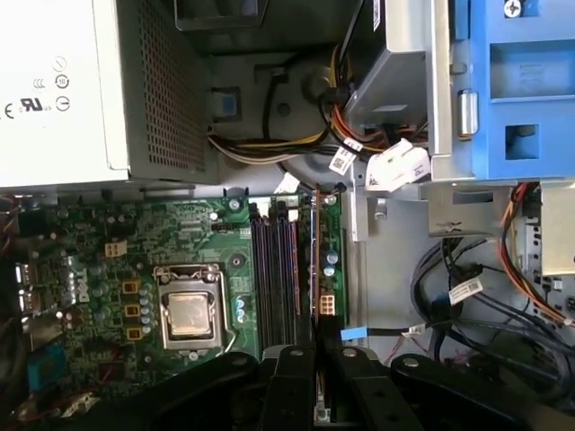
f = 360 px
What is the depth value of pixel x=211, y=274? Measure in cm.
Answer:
27.1 centimetres
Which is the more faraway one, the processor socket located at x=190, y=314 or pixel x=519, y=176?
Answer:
the processor socket located at x=190, y=314
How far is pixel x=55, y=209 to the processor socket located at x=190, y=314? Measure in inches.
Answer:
5.2 inches
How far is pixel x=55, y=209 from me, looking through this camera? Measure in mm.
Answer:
270 millimetres
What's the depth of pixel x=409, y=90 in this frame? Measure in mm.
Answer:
166 millimetres
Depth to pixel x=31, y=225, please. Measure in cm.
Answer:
25.4 centimetres
